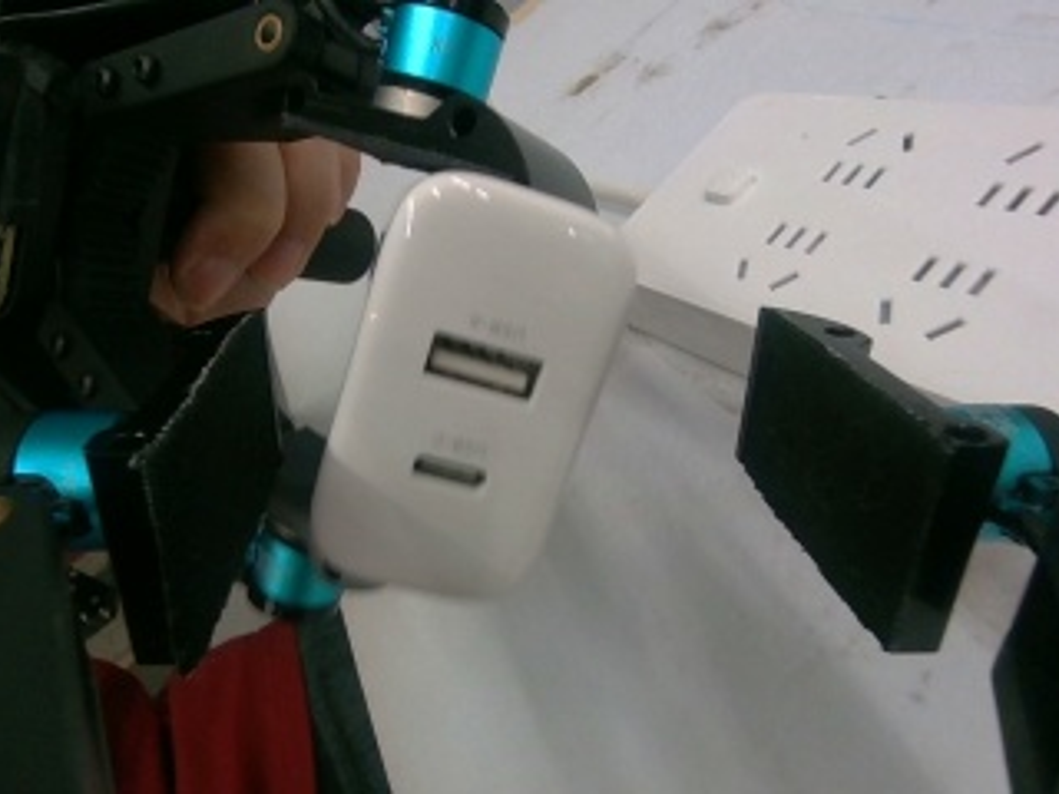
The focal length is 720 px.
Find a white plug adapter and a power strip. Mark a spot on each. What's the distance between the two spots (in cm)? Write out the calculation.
White plug adapter: pixel (504, 269), depth ≈ 10.1 cm
Power strip: pixel (941, 223), depth ≈ 17.4 cm
Difference across the image ≈ 11.5 cm
Depth difference = 17.4 − 10.1 = 7.3 cm
Distance = √(difference across the image² + depth difference²) = √(11.5² + 7.3²) = 13.6 cm
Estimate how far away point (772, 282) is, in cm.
19.3
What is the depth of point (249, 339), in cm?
9.7
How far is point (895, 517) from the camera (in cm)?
8.1
